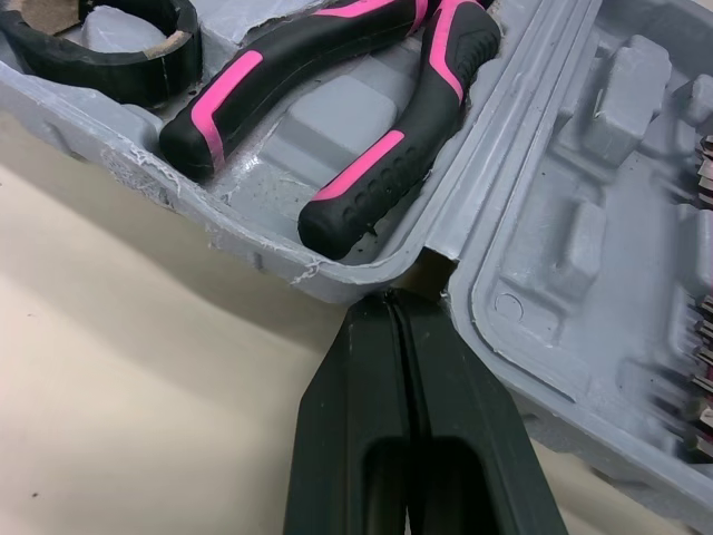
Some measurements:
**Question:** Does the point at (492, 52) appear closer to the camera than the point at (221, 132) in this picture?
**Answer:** No.

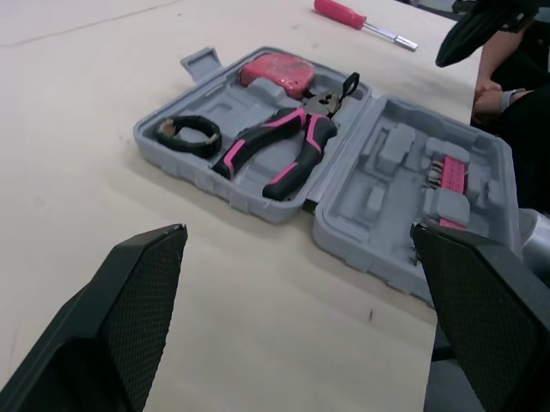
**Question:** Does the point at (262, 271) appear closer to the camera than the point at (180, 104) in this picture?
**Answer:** Yes.

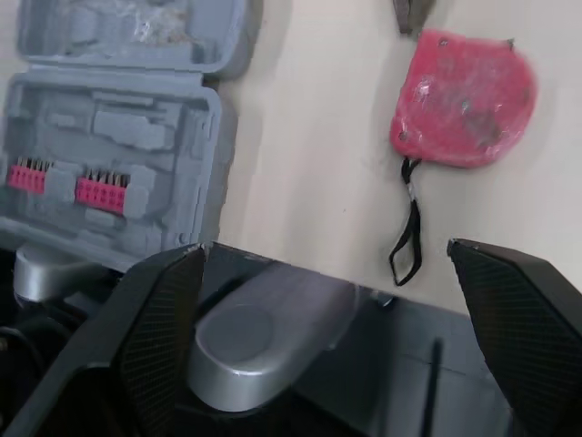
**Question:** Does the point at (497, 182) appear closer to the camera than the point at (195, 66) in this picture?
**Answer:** Yes.

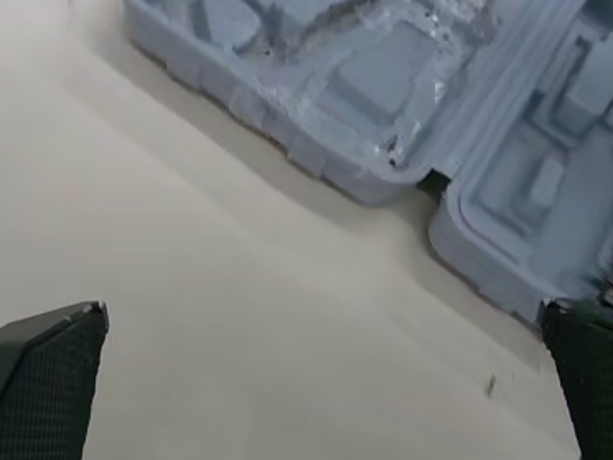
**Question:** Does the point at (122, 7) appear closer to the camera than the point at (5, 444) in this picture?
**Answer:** No.

